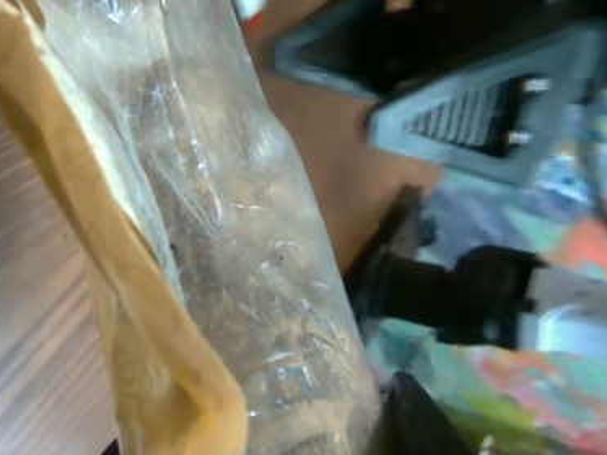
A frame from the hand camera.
> If I'm looking through this camera, how far away is the surface at (515, 127)?
19.9 cm
> Of the two, the surface at (484, 265) and the surface at (397, 15), which one is farther back?
the surface at (484, 265)
> Estimate how far the surface at (397, 15) lies from the surface at (515, 127) in the physical scene.
10.0 cm
> Report the depth value at the surface at (95, 199).
8.2 cm
> Would you say the surface at (568, 320) sits under 100 cm away from the camera? Reply YES or NO.
YES
> Let me know the depth of the surface at (436, 273).
50.1 cm
> Would you say the surface at (563, 205) sits under 210 cm away from the camera? Reply YES or NO.
YES
> Between the surface at (484, 265) and the surface at (95, 199), what's the distance?
44.0 cm
